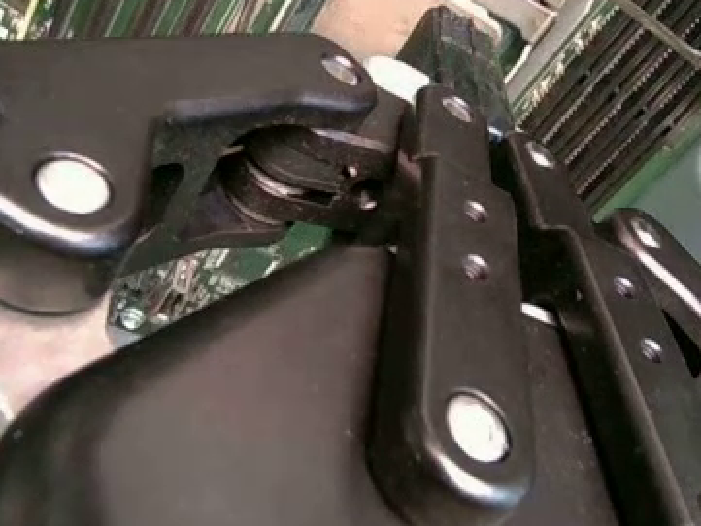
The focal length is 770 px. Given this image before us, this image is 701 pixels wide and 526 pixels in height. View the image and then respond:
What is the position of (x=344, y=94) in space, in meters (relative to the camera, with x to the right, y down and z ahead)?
(-0.001, -0.025, 0.111)

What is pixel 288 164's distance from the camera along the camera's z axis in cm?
11.5

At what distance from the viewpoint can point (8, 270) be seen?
0.072 m

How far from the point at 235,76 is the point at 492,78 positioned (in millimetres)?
66

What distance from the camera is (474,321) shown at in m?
0.080

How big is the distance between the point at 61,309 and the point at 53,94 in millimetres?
23

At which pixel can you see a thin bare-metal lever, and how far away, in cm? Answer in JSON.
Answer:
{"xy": [688, 53], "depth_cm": 19.2}

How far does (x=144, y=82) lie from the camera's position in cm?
9.0

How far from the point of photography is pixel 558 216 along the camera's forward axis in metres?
0.113

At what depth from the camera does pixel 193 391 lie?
0.067m

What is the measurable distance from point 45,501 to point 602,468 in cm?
5.5

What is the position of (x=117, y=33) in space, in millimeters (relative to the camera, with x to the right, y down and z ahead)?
(-60, -59, 197)

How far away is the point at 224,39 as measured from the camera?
10.5 cm

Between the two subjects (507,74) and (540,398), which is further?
(507,74)

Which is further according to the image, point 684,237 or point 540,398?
point 684,237

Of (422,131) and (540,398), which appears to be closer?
(540,398)

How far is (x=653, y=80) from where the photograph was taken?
0.662ft
